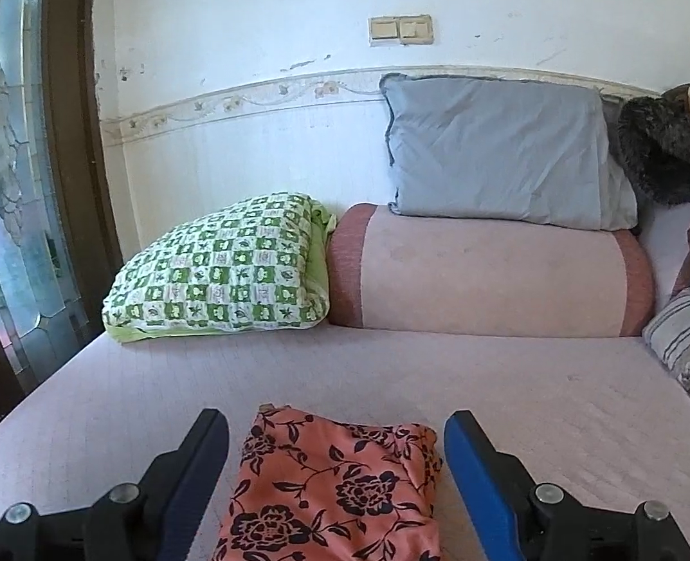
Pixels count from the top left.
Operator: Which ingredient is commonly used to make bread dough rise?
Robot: Yeast.
Operator: Could you work out the distance between the pale pink quilted bed cover seen at column 551, row 409 and the spot at column 249, row 215? In centimeters, please. Reply in plain English.
Robot: My estimate is 80.0 cm.
Operator: closer to camera: the pale pink quilted bed cover seen at column 551, row 409 or the pink cylindrical bolster seen at column 487, row 277? Reply in plain English.
Robot: The pale pink quilted bed cover is closest.
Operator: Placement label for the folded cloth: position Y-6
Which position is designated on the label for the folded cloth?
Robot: The folded cloth is designated for position Y-6.
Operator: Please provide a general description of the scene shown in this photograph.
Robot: The photograph shows a pale, fabric-covered bed or couch against a white wall, with several cushions and pillows arranged along the back. A piece of patterned fabric lies in the foreground between two dark gripper fingers. A window with textured glass is partly visible on the left.
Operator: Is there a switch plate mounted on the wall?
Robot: Yes, there is.
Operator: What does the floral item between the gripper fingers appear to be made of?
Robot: It appears to be made of fabric.
Operator: Roughly how far is the smooth grey-blue pillow seen at column 499, row 155 from the pink cylindrical bolster seen at column 487, row 277 in the actual scene? In centimeters, please. Reply in plain English.
Robot: They're about 31.7 cm apart.
Operator: Of the green-and-white checked pillow seen at column 223, row 267 and the spot at column 53, row 291, which has the smaller depth? Reply in plain English.
Robot: the green-and-white checked pillow seen at column 223, row 267
